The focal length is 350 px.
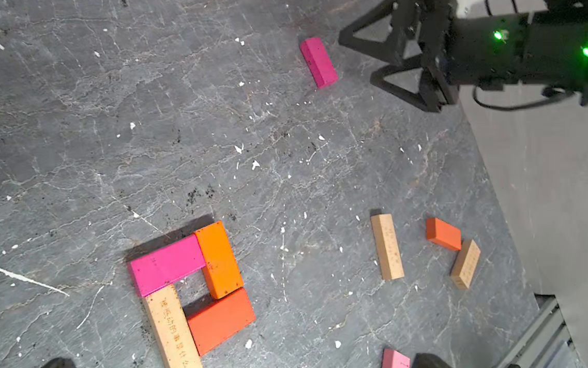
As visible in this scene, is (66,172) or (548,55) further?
(548,55)

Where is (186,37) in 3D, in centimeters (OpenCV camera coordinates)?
(-11.6, -14.7, 35.9)

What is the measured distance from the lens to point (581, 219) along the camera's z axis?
2.248 ft

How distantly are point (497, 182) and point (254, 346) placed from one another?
0.635 meters

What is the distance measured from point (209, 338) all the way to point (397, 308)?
0.266 metres

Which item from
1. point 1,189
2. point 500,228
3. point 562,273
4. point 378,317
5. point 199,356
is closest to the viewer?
point 1,189

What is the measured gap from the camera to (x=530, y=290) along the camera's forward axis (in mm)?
687

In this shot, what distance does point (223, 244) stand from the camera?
0.314 metres

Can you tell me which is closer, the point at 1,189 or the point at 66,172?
the point at 1,189

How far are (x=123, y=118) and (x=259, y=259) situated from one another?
183 millimetres

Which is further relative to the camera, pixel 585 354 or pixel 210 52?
pixel 585 354

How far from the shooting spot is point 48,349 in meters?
0.223

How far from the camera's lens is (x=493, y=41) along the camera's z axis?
1.073ft

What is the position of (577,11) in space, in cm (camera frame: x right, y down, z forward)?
(21.3, -12.4, 30.2)

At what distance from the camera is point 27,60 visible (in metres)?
0.256

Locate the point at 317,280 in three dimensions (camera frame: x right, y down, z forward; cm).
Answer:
(2.3, 10.0, 39.1)

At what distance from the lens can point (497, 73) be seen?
1.099 ft

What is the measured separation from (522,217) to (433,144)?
0.280m

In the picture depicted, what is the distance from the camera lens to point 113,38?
0.308m

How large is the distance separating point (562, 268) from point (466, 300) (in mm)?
287

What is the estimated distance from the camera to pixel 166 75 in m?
0.333

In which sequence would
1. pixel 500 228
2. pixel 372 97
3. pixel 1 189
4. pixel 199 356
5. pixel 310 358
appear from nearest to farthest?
1. pixel 1 189
2. pixel 199 356
3. pixel 310 358
4. pixel 372 97
5. pixel 500 228

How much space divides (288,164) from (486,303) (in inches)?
15.82
